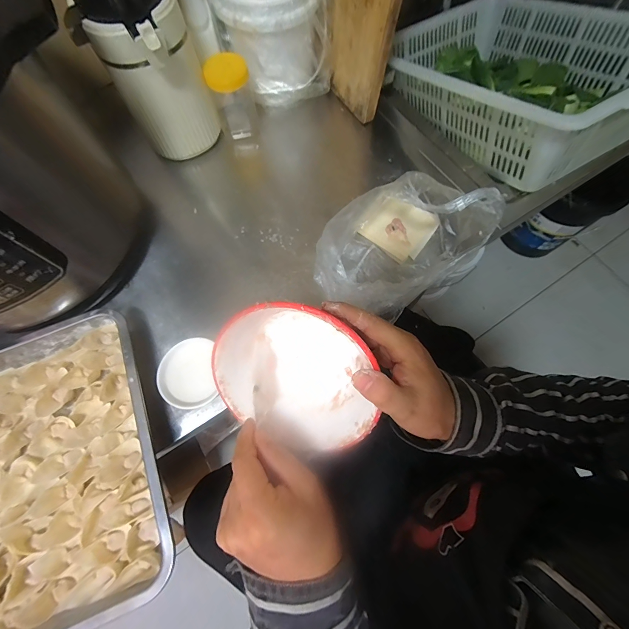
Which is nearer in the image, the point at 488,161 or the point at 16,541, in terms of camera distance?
the point at 16,541

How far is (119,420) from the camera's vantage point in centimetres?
40.0

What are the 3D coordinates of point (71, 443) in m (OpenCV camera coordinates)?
(-0.295, 0.156, 0.379)

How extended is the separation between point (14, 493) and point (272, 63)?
698 mm

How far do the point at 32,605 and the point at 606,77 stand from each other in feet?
3.696

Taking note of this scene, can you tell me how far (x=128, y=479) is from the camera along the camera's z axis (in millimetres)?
366

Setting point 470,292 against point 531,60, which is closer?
point 531,60

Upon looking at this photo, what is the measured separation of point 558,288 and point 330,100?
107.8 centimetres

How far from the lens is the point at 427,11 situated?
67.4cm

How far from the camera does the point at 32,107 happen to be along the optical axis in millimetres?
330

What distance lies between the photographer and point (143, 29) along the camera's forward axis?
0.359 metres

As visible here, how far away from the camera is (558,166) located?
0.501 m

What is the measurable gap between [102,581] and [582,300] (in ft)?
4.882

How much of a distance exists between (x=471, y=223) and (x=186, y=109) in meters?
0.455

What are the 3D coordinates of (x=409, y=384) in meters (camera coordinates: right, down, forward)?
(0.079, 0.058, 0.262)

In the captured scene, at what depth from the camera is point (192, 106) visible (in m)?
0.486

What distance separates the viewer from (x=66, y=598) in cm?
33.3

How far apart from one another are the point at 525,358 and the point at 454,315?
0.283m

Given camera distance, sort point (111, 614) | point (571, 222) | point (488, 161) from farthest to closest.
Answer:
point (571, 222) → point (488, 161) → point (111, 614)

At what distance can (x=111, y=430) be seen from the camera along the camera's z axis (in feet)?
1.281

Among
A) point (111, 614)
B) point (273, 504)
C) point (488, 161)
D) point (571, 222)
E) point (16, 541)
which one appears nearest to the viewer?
point (273, 504)

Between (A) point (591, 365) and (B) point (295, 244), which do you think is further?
(A) point (591, 365)

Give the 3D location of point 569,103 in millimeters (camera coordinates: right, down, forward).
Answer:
(467, -387, 575)
